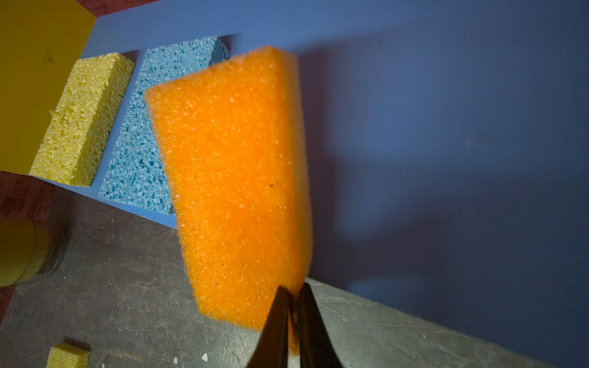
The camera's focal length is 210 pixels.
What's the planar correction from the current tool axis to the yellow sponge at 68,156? left 19.3 centimetres; up 2.3 centimetres
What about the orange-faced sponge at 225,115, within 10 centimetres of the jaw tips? yes
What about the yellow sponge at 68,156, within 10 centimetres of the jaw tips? no
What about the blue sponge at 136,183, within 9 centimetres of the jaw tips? no
